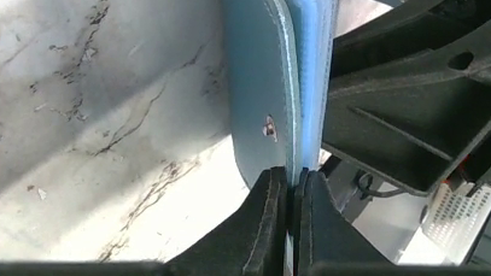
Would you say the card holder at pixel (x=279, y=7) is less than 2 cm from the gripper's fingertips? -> no
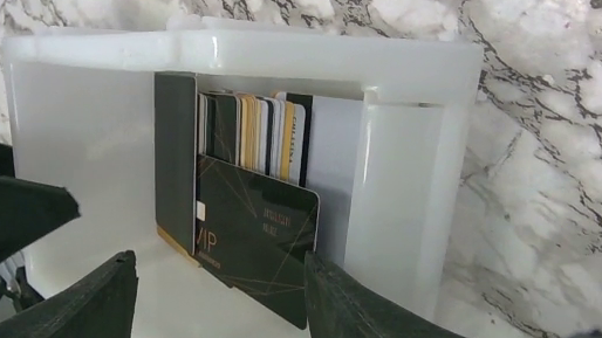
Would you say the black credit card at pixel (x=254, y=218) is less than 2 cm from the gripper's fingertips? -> no
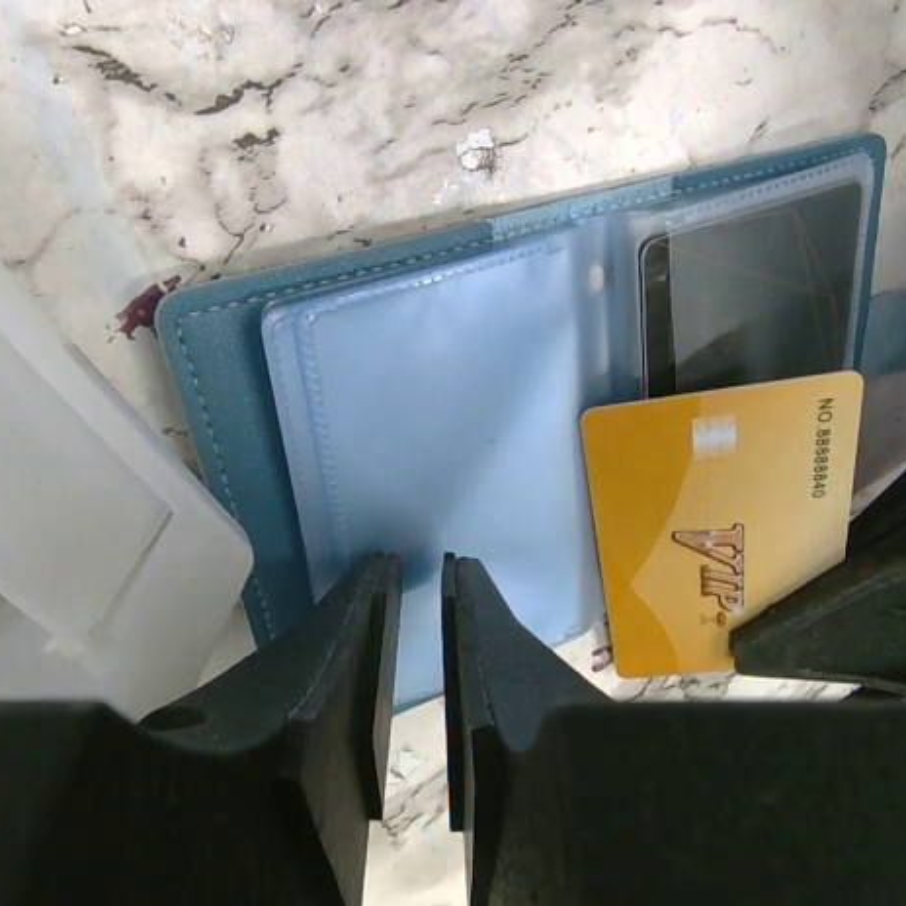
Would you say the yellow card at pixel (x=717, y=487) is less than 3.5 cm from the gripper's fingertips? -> no
